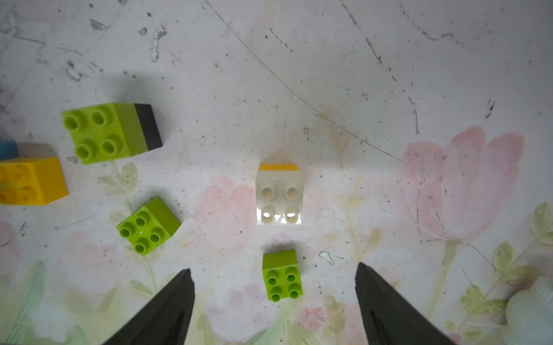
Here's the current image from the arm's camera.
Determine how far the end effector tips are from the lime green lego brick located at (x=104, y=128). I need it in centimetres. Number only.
12.9
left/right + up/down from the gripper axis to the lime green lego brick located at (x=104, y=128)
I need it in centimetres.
10.4 left; 5.7 up
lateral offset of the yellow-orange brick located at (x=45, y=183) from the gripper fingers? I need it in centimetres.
18.0 left
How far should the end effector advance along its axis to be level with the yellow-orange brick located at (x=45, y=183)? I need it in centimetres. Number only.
6.7
